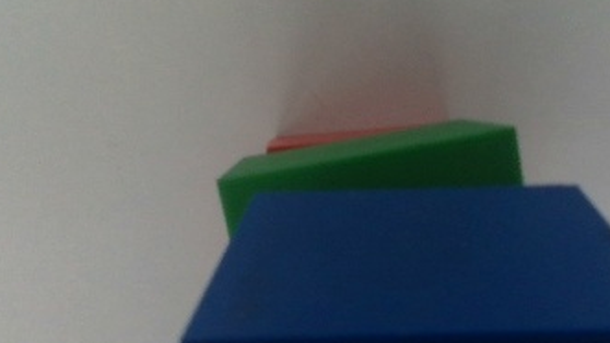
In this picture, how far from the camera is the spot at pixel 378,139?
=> 19.4 cm.
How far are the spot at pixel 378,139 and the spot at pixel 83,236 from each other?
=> 9.4 cm.
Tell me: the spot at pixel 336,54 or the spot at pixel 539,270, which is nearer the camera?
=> The spot at pixel 539,270.
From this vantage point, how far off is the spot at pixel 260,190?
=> 15.0 cm.
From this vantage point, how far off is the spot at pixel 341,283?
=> 10.6 cm.
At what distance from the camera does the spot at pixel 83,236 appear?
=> 24.0 cm.
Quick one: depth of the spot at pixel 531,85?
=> 22.8 cm.
